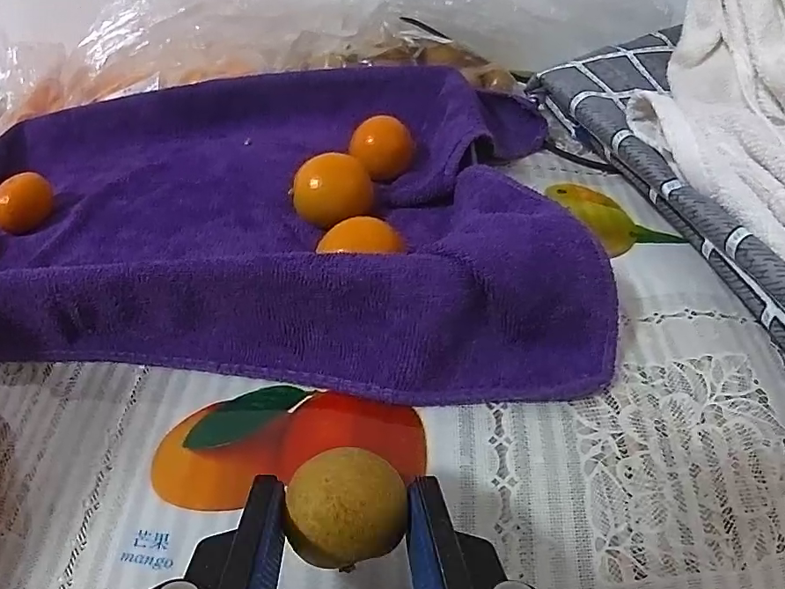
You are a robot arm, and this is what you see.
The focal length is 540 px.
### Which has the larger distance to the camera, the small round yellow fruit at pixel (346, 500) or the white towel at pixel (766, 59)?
the white towel

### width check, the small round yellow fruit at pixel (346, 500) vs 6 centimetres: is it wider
no

